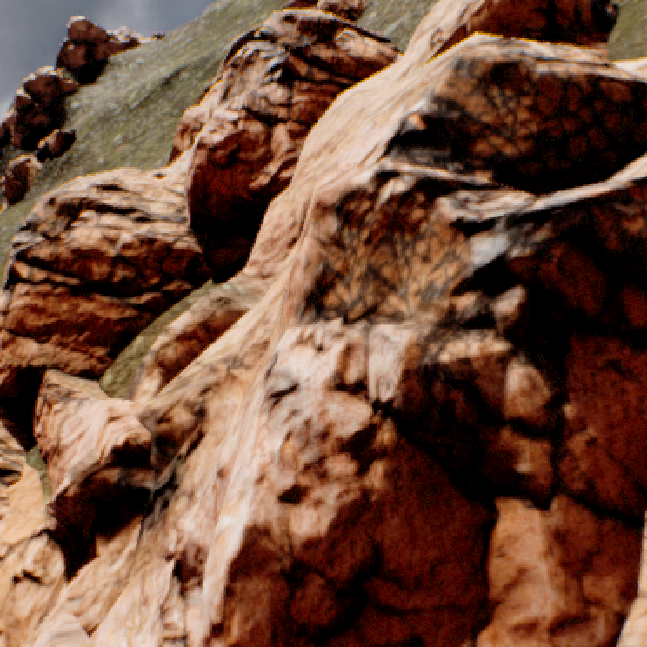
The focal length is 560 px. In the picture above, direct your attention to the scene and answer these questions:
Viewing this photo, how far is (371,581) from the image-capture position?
8.05 m

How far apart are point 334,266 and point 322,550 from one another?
18.3 feet

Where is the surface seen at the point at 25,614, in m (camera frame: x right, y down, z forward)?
(-10.26, 9.99, 17.48)

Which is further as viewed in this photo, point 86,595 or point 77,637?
point 86,595

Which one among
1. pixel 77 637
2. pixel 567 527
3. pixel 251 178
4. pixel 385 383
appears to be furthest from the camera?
pixel 251 178

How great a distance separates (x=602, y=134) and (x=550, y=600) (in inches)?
350

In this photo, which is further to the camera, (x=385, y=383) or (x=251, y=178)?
(x=251, y=178)

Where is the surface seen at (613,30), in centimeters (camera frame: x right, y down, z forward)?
(1035, -1025, 2223)

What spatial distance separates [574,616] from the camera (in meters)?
7.35

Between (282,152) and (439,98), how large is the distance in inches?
713

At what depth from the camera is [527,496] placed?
7.97 m

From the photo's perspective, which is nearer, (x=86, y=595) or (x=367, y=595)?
(x=367, y=595)

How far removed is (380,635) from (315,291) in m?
6.55

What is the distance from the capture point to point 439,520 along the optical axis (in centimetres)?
831

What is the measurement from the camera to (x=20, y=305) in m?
29.6

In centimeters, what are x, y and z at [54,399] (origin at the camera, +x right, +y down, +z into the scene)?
(-1272, 366, 2564)

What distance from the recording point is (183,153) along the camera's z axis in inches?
1647

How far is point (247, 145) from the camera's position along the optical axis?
29808 mm

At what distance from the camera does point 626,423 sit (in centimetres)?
840

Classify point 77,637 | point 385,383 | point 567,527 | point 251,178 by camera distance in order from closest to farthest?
point 567,527, point 385,383, point 77,637, point 251,178

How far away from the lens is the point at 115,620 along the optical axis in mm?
14082

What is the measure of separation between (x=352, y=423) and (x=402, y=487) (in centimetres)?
138

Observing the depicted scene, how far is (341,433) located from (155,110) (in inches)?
2356
